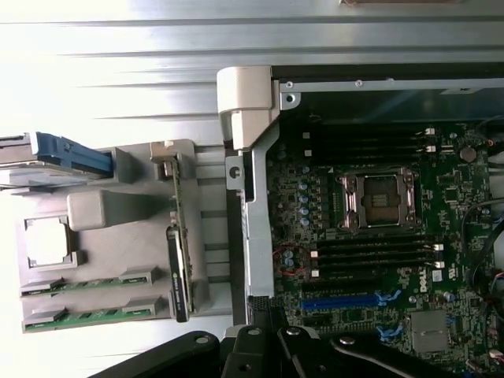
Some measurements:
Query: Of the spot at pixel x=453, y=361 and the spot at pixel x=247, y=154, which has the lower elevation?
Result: The spot at pixel x=453, y=361
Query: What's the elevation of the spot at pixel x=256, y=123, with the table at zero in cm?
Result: 16.3 centimeters
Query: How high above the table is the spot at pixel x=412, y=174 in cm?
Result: 1.7 centimeters
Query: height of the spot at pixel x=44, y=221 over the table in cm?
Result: 1.7 centimeters
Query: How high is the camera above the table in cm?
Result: 37.4 centimeters
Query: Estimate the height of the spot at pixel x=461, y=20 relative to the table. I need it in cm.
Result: 0.0 centimeters
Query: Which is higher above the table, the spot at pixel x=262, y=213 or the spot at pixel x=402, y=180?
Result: The spot at pixel x=262, y=213
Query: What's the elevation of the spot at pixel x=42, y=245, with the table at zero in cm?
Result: 1.6 centimeters
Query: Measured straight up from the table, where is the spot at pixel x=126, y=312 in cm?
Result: 1.6 centimeters
